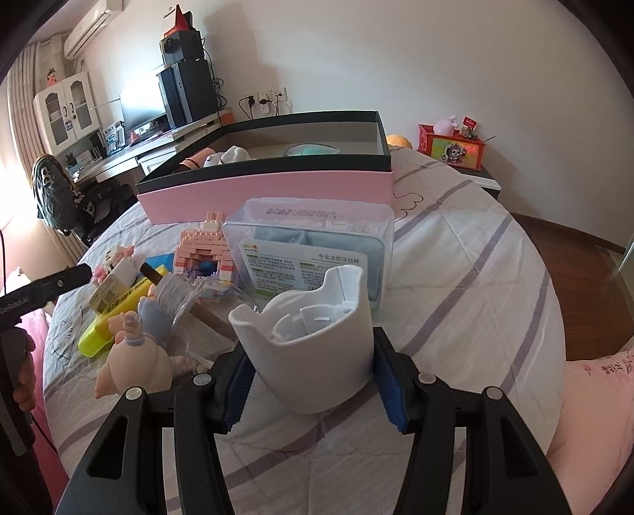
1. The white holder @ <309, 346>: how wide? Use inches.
Best guess: 1.9 inches.
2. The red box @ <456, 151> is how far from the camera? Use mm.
I'd estimate 939 millimeters.
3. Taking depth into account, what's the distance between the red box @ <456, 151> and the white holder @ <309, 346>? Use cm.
approx 127.2 centimeters
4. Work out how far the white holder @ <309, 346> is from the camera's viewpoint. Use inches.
3.1 inches or so.
